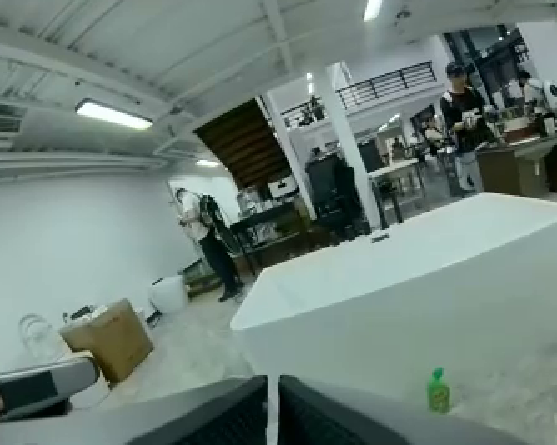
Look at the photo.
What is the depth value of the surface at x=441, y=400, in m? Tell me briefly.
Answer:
Depth: 0.70 m.
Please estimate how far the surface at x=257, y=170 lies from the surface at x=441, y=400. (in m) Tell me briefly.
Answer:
It's about 5.20 m.
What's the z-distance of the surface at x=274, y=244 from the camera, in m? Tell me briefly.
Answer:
It's about 4.13 m away.
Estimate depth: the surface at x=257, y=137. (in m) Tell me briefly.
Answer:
Maybe 5.00 m.
